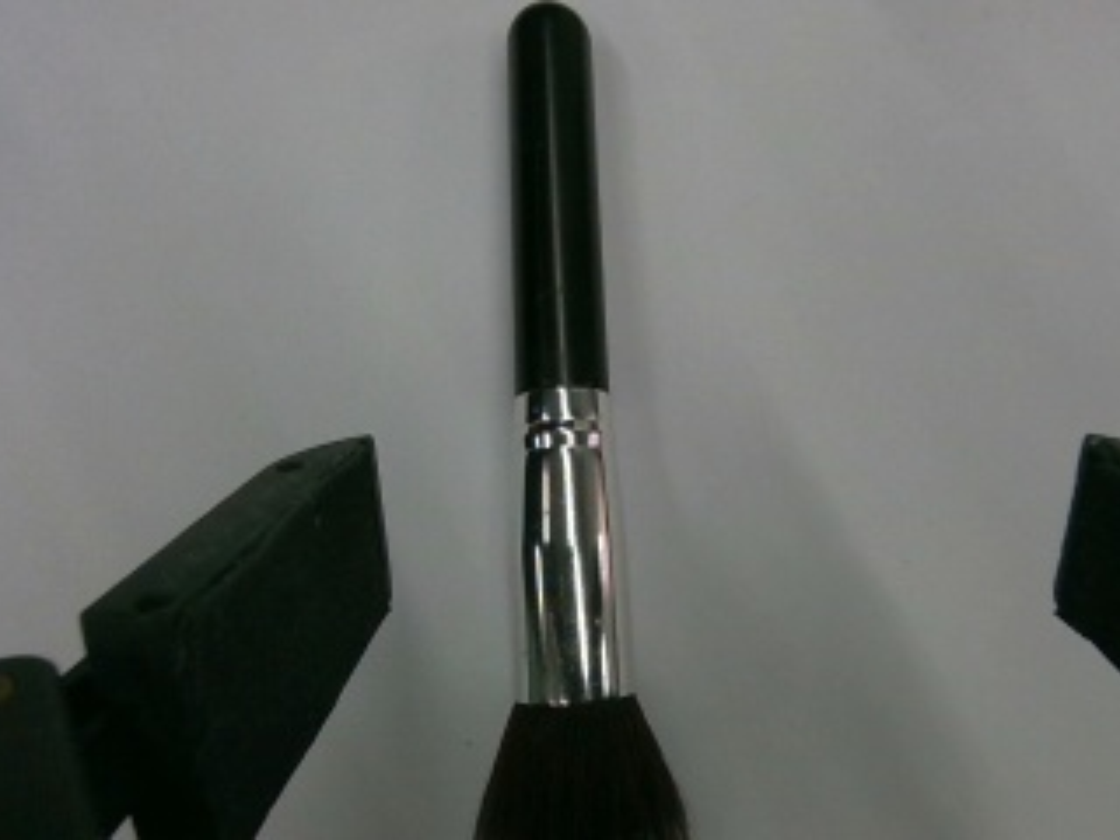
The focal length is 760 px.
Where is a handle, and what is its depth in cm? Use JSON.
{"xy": [558, 222], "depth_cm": 13.7}
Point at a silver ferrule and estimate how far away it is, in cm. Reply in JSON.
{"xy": [568, 530], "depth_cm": 12.5}
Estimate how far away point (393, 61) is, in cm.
15.3
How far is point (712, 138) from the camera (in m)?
0.159
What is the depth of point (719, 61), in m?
0.163
